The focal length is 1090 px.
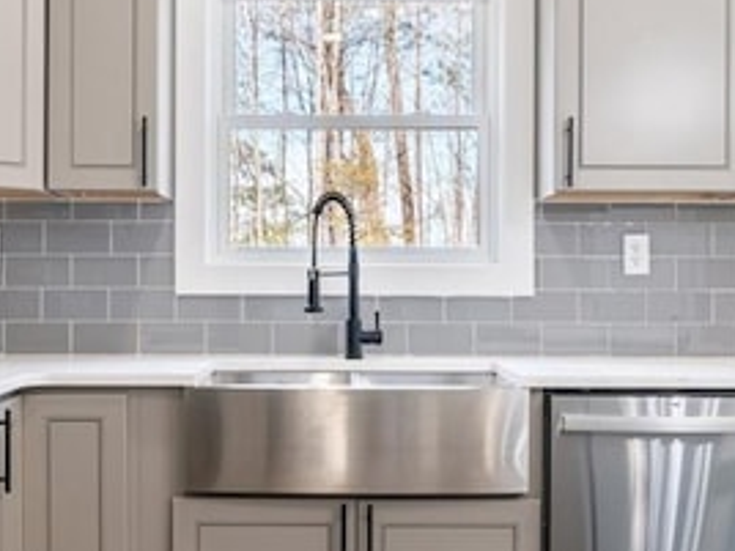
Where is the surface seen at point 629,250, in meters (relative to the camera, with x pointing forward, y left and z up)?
(3.40, -0.81, 0.08)

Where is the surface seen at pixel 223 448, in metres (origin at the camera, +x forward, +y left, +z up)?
(2.73, 0.36, -0.44)

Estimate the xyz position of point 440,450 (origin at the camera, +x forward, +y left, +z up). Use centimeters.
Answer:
(274, -18, -44)

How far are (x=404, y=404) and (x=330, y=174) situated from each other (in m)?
1.01

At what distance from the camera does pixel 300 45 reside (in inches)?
136

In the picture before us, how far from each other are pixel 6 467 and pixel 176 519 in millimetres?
446

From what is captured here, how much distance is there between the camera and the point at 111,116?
3033 mm

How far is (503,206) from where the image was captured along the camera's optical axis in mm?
3386

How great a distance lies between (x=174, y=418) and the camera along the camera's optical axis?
2.78 meters

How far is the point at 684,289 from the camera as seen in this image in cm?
340

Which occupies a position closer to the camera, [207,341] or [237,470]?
[237,470]

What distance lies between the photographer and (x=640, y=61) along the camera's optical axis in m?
3.06

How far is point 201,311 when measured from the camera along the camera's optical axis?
3.36 meters

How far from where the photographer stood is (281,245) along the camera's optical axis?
136 inches

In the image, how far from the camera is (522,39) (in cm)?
335

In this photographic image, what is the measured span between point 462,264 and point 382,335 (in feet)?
1.15

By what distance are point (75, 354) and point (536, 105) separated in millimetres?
1604

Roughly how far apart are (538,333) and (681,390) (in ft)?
2.25

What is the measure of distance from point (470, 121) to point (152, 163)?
1035 millimetres

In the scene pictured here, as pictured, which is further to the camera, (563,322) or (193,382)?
(563,322)

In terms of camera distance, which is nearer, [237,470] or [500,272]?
[237,470]
